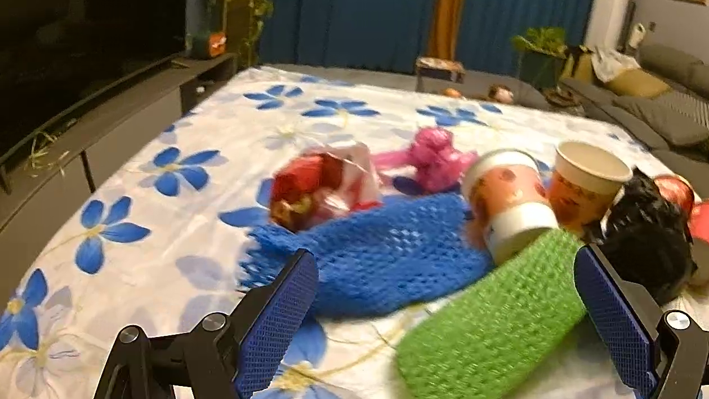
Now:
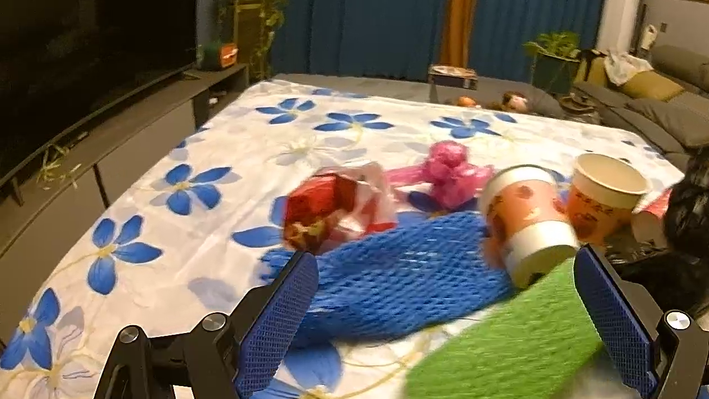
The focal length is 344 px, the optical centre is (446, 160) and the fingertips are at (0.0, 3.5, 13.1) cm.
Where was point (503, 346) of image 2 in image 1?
[490, 314]
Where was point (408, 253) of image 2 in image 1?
[393, 232]
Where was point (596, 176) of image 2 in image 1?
[578, 161]
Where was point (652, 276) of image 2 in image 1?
[631, 256]
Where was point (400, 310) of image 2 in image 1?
[384, 287]
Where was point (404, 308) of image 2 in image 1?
[388, 285]
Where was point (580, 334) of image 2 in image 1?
[564, 302]
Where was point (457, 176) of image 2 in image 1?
[442, 160]
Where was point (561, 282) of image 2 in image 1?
[543, 253]
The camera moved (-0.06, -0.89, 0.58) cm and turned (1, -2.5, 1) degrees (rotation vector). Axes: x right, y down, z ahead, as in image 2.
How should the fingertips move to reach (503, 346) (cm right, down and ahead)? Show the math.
Same point in image 1: (490, 314)
Lens distortion: too large to triangulate
Depth by eye: about 14.8 cm
Right of the camera: about 2.8 cm
Down from the camera: about 9.1 cm
Offset = (right, down, depth) - fingertips = (2.8, 9.1, 14.8) - (0.0, 3.5, 13.1) = (2.8, 5.6, 1.7) cm
Is that point where the fingertips would close? no
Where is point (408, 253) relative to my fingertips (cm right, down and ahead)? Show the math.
Same point in image 1: (393, 232)
Lens distortion: too large to triangulate
Depth by eye: about 21.9 cm
Right of the camera: about -2.5 cm
Down from the camera: about 6.2 cm
Offset = (right, down, depth) - fingertips = (-2.5, 6.2, 21.9) - (0.0, 3.5, 13.1) = (-2.5, 2.7, 8.8) cm
Is that point where the fingertips would close? no
